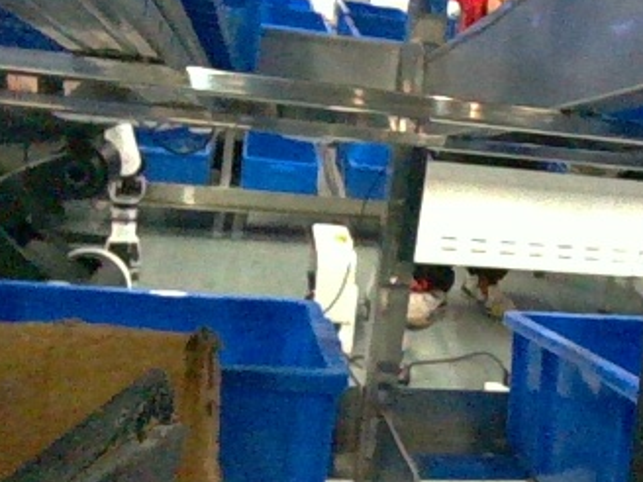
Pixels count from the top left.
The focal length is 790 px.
### Work out how far the surface at <48, 392> is from the camera's viewpoint. (Unit: cm)
54.1 cm

### Depth order question: does the surface at <48, 363> come after the surface at <330, 420> going away from the camera? Reply YES or NO.
NO

### How far away from the viewer does the surface at <565, 373> sit in cm?
80.3 cm

### is the surface at <396, 169> closer than 200 cm to the camera
Reply YES or NO.
YES

